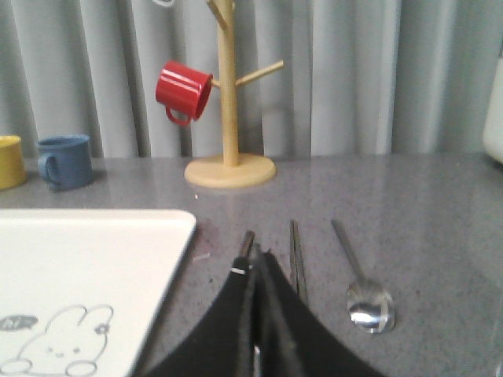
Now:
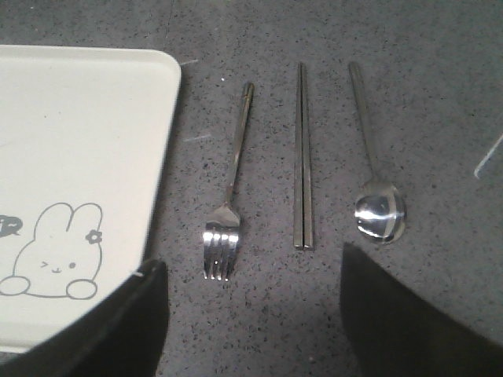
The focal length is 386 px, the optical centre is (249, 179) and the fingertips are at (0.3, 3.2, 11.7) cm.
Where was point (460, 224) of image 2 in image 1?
[448, 317]
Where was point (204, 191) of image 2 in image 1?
[208, 297]
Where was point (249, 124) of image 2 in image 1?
[250, 254]
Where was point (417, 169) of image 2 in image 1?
[400, 281]
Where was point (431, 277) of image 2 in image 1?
[430, 358]
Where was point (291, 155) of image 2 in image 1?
[287, 273]
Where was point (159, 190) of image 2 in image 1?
[167, 297]
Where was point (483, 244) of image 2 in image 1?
[474, 332]
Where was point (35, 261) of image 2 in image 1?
[42, 347]
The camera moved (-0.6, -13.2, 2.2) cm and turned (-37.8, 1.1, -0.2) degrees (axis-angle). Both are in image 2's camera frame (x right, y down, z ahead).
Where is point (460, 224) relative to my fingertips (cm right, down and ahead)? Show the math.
Same point in image 1: (448, 317)
Lens distortion: small
Without the rotation = (448, 317) rotated by (37.8, -1.1, 0.2) degrees = (437, 53)
Shift in y = 53 − 224 = -171 px
Pixels from centre = 53 − 179 = -126 px
Depth = (focal length × move down − pixels from centre × move ahead) / shift = (386 × (-13.2) − (-126) × 2.2) / (-171) = (-5095.2 − (-277.2)) / (-171) = -4818 / (-171) = 28.2 cm
Right of the camera = (x − centre x) × depth / focal length = (460 − 249) × 28.2 / 386 = 15.4 cm
Down from the camera = (y − centre y) × depth / focal length = (224 − 179) × 28.2 / 386 = 3.3 cm
Offset = (right, down, depth) − fingertips = (15.4, 3.3, 28.2) − (0.3, 3.2, 11.7) = (15.1, 0.1, 16.5) cm
Would closing now pinch that exact spot? no
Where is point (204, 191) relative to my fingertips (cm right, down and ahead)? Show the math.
Same point in image 1: (208, 297)
Lens distortion: small
Without the rotation = (208, 297) rotated by (37.8, -1.1, 0.2) degrees = (199, 32)
Shift in y = 32 − 191 = -159 px
Pixels from centre = 32 − 179 = -147 px
Depth = (focal length × move down − pixels from centre × move ahead) / shift = (386 × (-13.2) − (-147) × 2.2) / (-159) = (-5095.2 − (-323.4)) / (-159) = -4771.8 / (-159) = 30.0 cm
Right of the camera = (x − centre x) × depth / focal length = (204 − 249) × 30.0 / 386 = -3.5 cm
Down from the camera = (y − centre y) × depth / focal length = (191 − 179) × 30.0 / 386 = 0.9 cm
Offset = (right, down, depth) − fingertips = (-3.5, 0.9, 30.0) − (0.3, 3.2, 11.7) = (-3.8, -2.3, 18.3) cm
Would closing now pinch that exact spot? no
